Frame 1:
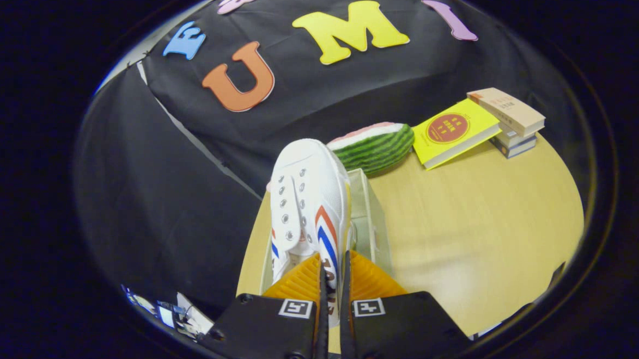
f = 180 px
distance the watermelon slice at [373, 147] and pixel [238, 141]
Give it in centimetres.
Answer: 66.6 cm
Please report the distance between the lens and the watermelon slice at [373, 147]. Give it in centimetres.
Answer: 43.0 cm
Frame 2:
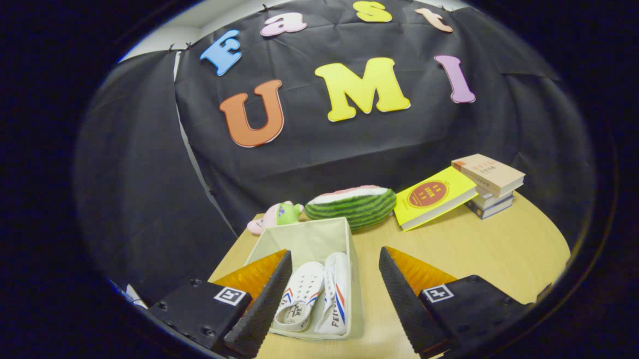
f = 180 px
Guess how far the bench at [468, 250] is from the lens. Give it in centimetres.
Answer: 28.3 cm
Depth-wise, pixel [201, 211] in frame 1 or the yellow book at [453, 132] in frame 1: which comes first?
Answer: the yellow book at [453, 132] in frame 1
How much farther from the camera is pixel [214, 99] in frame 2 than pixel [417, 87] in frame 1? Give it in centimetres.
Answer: 19.2 cm
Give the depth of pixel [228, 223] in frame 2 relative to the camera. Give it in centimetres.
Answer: 96.2 cm
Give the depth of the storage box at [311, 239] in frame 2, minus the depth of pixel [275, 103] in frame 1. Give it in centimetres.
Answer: -28.5 cm
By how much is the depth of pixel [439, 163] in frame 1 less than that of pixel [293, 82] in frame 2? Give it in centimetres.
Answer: 24.2 cm
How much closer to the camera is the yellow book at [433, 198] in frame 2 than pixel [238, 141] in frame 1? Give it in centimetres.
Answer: 34.0 cm
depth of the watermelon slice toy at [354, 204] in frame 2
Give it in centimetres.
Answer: 48.0 cm
